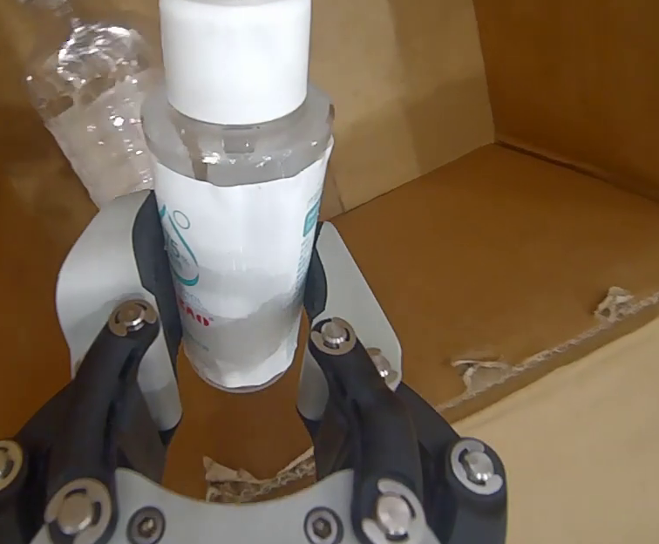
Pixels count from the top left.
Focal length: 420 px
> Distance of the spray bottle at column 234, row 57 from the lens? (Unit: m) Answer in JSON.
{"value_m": 0.069}
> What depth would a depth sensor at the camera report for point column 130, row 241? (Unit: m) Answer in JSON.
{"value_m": 0.098}
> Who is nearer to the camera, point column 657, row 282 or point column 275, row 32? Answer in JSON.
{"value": "point column 275, row 32"}
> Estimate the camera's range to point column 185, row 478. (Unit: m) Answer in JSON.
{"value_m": 0.164}
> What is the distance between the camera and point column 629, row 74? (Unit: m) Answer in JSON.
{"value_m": 0.189}
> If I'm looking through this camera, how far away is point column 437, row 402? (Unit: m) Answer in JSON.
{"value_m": 0.171}
